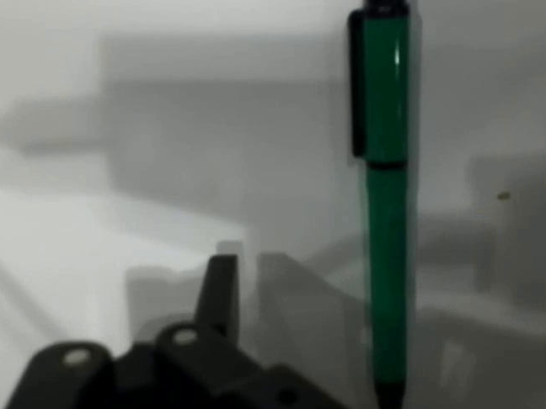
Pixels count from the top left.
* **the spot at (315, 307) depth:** 7 in
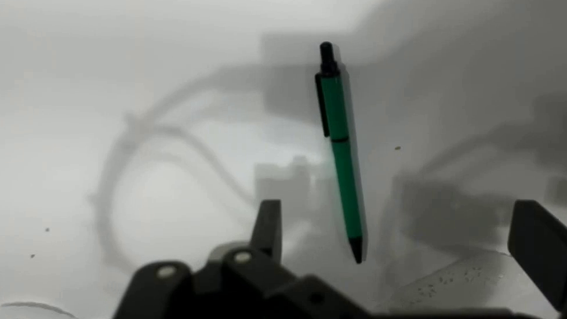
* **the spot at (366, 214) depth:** 11 in
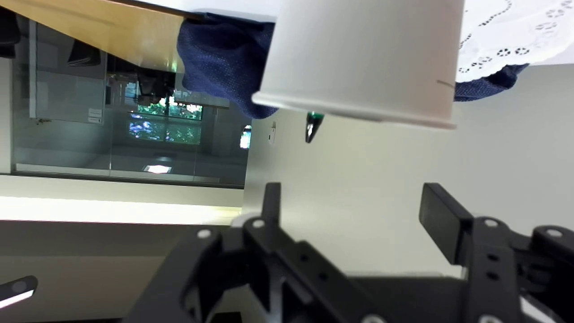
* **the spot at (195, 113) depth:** 182 in
